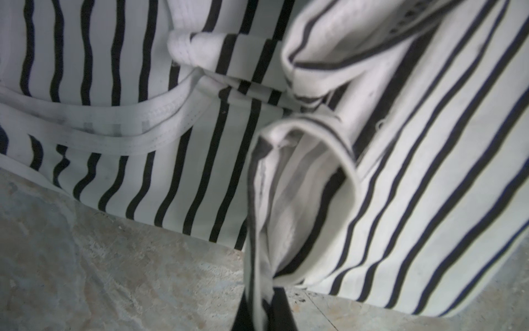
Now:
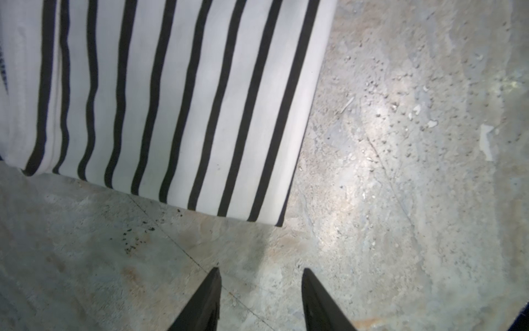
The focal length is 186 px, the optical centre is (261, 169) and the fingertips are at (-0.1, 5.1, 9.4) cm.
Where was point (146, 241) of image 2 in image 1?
[294, 310]
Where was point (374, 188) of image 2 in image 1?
out of view
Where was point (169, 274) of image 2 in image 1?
out of view
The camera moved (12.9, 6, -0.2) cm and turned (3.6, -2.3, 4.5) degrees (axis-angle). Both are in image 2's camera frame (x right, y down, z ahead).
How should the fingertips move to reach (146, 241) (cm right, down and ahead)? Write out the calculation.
Same point in image 1: (294, 310)
Lens distortion: small
With the camera's turn undone = (294, 310) rotated by (-3.6, 2.3, -4.5) degrees = (316, 327)
Disparity in x = 316 - 146 = 170 px
Pixels from centre = 316 - 261 = 55 px
Depth = (focal length * move right - pixels from centre * move ahead) / disparity = (186 * 12.9 - 55 * (-0.2)) / 170 = (2399.4 - (-11)) / 170 = 2410.4 / 170 = 14.2 cm
Right of the camera ≈ -8.8 cm
Down from the camera ≈ 5.2 cm
From the fingertips = (right, down, depth) - fingertips = (-8.8, 5.2, 14.2) - (-0.1, 5.1, 9.4) = (-8.7, 0.1, 4.8) cm
Would the fingertips close on that exact spot? no
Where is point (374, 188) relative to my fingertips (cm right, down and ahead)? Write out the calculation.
Same point in image 1: out of view, so can't triangulate
Depth by eye ≈ 12.4 cm
Right of the camera = (x - centre x) * depth / focal length = (374 - 261) * 12.4 / 186 = 7.5 cm
Down from the camera = (y - centre y) * depth / focal length = (188 - 169) * 12.4 / 186 = 1.3 cm
From the fingertips = (right, down, depth) - fingertips = (7.5, 1.3, 12.4) - (-0.1, 5.1, 9.4) = (7.6, -3.8, 3.0) cm
Would the fingertips close on that exact spot? no
